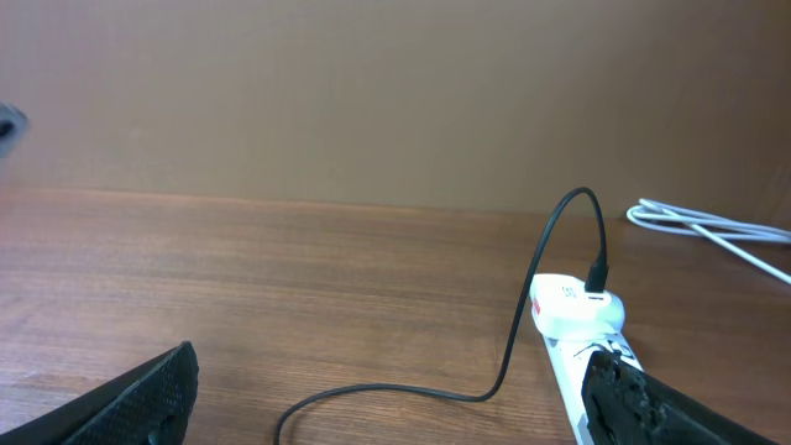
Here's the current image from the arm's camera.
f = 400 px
### Robot, how far forward along the tool axis is the white adapter at column 577, row 315 from your fingertips? Tell me briefly.
Close to 19.5 cm.

### Determine whether the white adapter at column 577, row 315 is positioned to the right of the gripper in the frame. Return a boolean.
True

